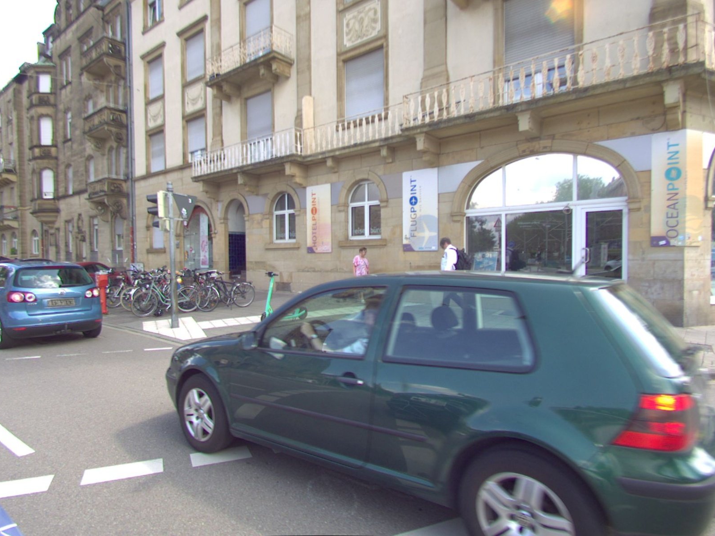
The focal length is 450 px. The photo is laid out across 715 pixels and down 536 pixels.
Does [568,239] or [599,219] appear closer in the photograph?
[599,219]

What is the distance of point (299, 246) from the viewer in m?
15.4

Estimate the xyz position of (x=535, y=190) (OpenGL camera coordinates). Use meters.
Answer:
(4.20, 1.78, -10.94)

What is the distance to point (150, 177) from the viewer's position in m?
21.4

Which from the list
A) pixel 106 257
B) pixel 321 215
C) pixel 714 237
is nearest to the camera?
pixel 714 237

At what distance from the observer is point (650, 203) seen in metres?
9.45

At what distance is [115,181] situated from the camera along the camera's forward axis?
22988 millimetres

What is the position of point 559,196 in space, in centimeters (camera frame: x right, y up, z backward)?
(464, 161, -1069)

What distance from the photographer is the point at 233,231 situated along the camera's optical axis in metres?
18.5

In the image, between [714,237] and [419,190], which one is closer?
[714,237]

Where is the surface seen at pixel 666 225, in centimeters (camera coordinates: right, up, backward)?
(607, 81, -927)

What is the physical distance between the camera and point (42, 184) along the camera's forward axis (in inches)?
1170

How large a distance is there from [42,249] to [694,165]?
37.8 meters

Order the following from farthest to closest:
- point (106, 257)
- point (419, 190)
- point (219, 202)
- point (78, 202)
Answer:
1. point (78, 202)
2. point (106, 257)
3. point (219, 202)
4. point (419, 190)

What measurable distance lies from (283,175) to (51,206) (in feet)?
76.2

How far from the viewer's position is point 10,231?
35.5 meters

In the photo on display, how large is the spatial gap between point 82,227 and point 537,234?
88.8 feet

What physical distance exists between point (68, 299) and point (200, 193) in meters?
11.0

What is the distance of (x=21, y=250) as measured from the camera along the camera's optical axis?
34.0 meters

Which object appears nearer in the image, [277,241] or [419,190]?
[419,190]

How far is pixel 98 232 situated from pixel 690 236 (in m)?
29.1

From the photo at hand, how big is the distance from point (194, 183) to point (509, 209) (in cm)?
1242

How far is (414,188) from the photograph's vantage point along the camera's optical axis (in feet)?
41.6
